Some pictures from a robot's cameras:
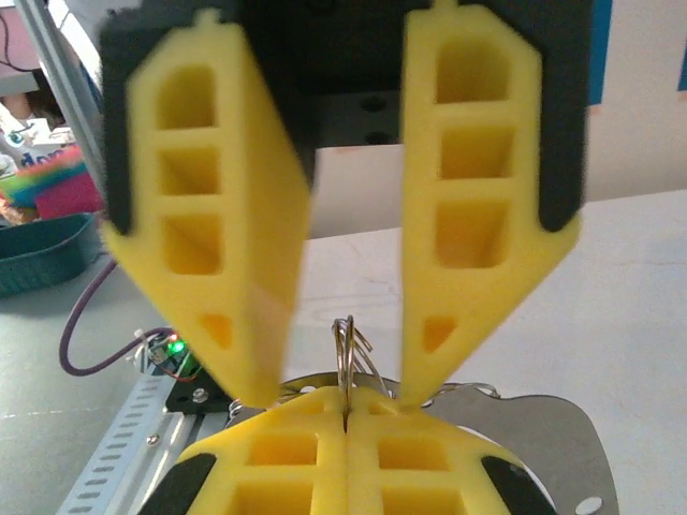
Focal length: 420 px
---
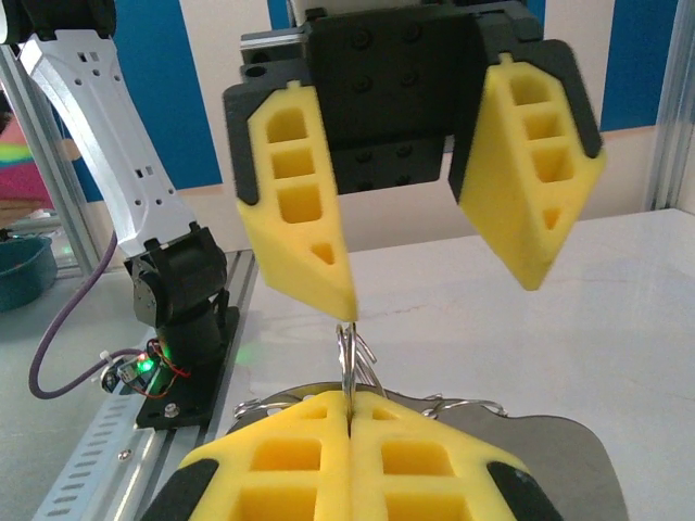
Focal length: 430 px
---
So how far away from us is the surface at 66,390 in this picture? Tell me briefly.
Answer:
42.8 centimetres, roughly.
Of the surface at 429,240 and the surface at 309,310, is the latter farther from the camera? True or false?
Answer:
False
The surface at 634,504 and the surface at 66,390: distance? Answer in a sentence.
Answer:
I get 49.6 centimetres.
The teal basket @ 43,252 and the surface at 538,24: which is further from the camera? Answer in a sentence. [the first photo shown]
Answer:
The teal basket @ 43,252 is more distant.
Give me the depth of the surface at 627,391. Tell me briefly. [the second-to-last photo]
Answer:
32.5 centimetres, roughly.
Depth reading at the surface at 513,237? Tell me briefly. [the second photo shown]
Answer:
Roughly 12.1 centimetres from the viewpoint.
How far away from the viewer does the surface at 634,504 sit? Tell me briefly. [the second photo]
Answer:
Looks like 27.7 centimetres.
